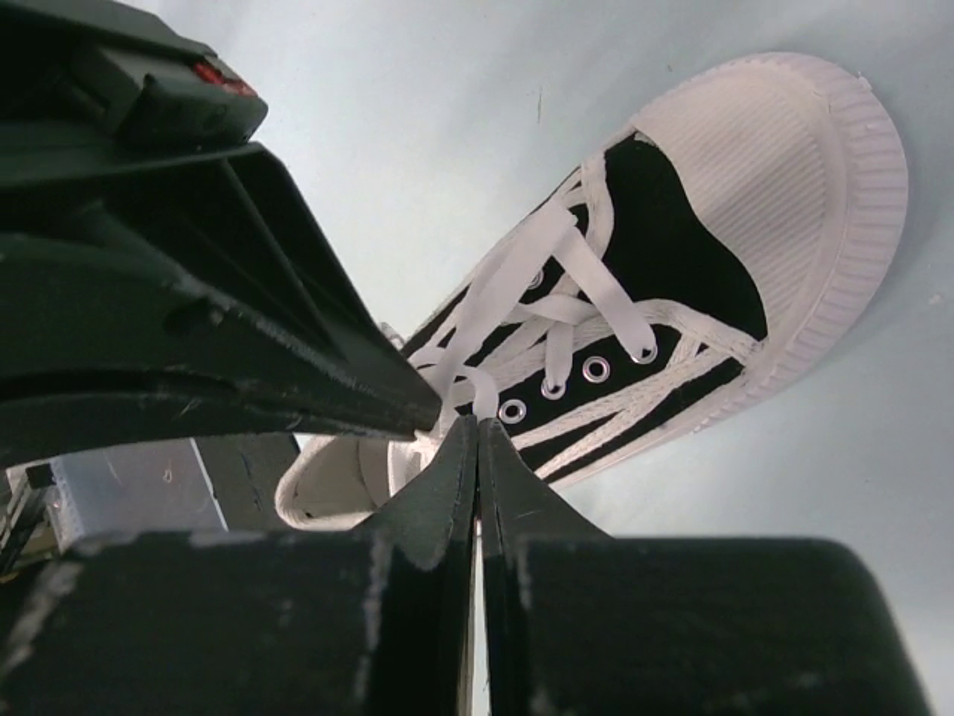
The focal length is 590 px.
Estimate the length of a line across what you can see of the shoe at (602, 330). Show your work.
Physical size ≈ 8.5 cm
Edge pixels: (512, 231), (693, 430)
Size in the image = √((693 - 512)² + (430 - 231)²) = 269 px
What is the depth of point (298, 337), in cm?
12.4
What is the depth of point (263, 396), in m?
0.11
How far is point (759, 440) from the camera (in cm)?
20.2
